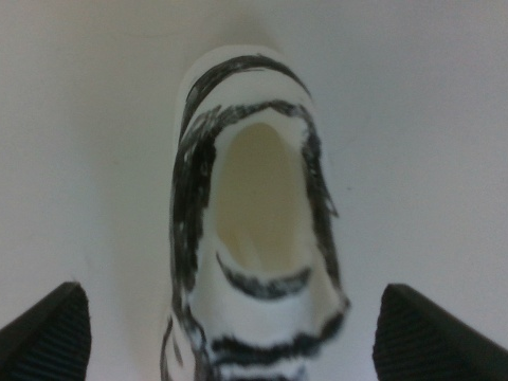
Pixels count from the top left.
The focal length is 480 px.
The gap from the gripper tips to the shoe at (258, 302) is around 9 millimeters.
